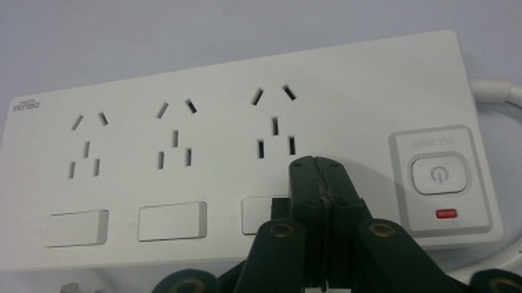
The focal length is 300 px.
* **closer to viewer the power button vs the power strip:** The power button
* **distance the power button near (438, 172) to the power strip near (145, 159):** 12 cm
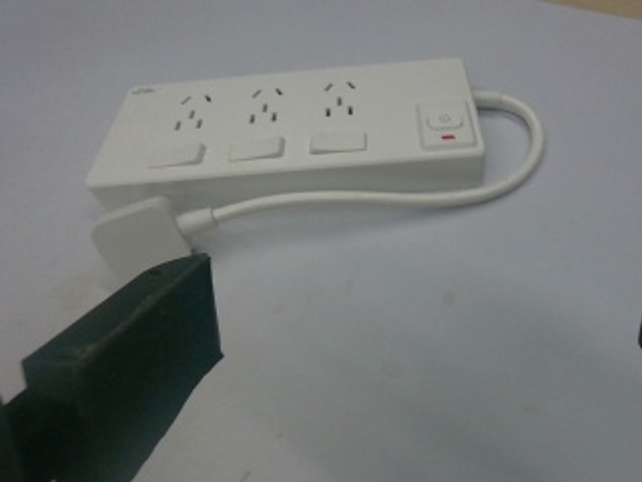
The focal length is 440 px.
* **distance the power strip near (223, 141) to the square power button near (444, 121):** 12 cm
